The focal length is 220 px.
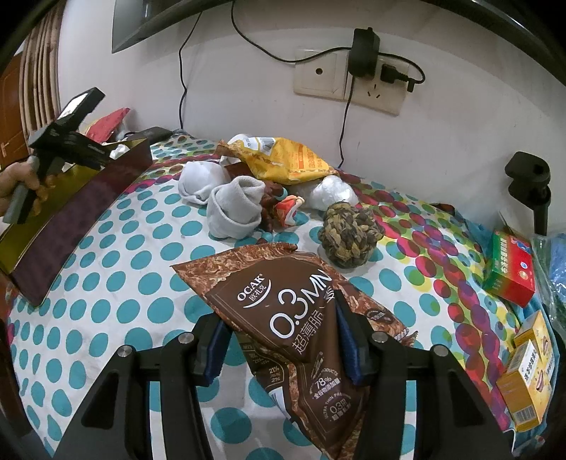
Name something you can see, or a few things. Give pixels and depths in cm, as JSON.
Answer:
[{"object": "woven ball", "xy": [348, 234], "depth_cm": 16.2}, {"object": "yellow packet", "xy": [283, 159], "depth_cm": 21.9}, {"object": "brown snack bag", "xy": [297, 318], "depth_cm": 9.8}]

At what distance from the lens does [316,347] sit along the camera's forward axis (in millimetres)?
91

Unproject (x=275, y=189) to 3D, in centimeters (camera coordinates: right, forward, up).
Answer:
(-0.7, 20.6, 4.9)

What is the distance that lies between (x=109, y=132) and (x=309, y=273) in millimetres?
745

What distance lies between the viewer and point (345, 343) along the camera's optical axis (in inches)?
3.26

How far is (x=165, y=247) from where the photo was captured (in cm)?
19.5

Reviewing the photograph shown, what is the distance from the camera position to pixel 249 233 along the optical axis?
0.662 feet

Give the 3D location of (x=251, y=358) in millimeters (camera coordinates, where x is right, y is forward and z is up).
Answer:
(-15, 98, -59)

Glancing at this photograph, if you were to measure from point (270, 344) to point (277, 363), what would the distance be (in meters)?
0.015

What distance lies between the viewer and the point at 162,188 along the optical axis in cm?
28.1

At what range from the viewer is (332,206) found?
0.584ft

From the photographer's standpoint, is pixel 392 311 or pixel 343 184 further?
pixel 343 184

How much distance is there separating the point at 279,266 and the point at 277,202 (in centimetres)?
10.3

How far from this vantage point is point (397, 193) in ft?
0.987

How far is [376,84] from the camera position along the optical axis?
22.6 centimetres

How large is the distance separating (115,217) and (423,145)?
1.458ft

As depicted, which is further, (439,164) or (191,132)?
(191,132)

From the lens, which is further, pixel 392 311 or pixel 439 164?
pixel 439 164
